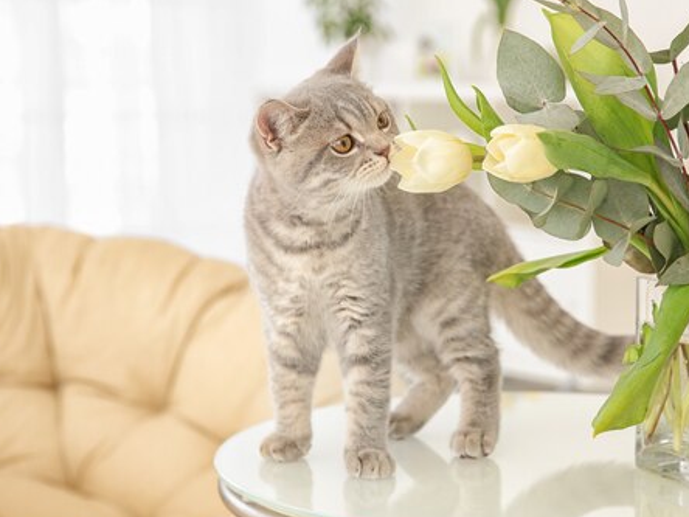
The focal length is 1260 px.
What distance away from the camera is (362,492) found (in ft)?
4.19

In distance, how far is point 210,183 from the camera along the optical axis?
17.3ft

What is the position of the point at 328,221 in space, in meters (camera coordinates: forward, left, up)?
(1.37, 0.02, 0.04)

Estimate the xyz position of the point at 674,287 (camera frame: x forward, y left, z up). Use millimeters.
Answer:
(1153, -305, -27)

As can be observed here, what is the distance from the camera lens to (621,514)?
3.90 feet

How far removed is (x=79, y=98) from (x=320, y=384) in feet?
10.3

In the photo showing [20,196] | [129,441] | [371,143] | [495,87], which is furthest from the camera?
[20,196]

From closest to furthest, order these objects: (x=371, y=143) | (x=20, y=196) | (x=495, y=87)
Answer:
(x=371, y=143)
(x=495, y=87)
(x=20, y=196)

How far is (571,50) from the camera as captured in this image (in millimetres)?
1071

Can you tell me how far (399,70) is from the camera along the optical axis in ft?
16.0

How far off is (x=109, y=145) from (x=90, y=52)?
37cm

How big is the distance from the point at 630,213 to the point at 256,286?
461mm

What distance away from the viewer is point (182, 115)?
520 cm

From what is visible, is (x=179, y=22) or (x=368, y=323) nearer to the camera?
(x=368, y=323)

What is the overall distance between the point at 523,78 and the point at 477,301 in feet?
1.22

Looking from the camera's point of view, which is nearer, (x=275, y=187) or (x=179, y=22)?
(x=275, y=187)

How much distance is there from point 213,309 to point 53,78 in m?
2.77

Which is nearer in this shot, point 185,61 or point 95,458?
point 95,458

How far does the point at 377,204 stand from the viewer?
55.8 inches

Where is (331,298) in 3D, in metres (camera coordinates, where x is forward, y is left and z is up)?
(1.39, 0.01, -0.04)

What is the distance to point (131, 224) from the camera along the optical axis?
5096 mm

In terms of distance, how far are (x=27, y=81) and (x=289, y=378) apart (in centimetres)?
368

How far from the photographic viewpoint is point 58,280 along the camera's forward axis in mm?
2457
